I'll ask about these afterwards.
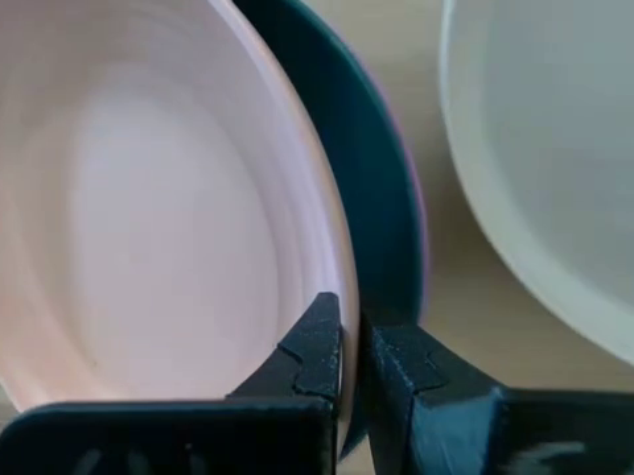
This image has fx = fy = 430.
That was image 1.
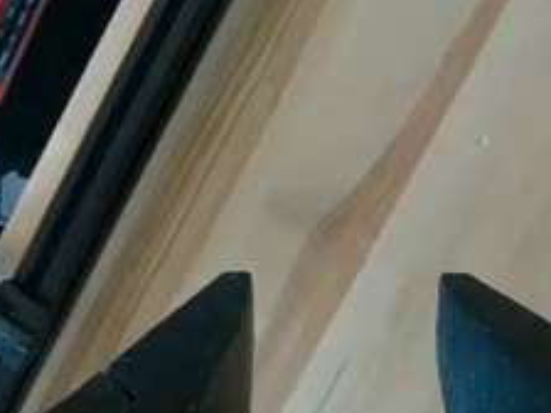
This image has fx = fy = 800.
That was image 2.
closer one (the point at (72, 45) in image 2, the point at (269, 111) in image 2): the point at (269, 111) in image 2
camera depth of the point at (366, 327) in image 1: 0.086 m
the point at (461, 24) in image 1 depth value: 0.124 m
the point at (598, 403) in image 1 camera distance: 0.036 m
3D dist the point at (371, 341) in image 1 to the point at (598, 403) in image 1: 0.049 m
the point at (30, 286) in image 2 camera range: 0.313 m
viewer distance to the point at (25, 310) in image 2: 0.309 m
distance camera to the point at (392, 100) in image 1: 0.165 m
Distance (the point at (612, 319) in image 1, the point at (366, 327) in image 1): 0.088 m
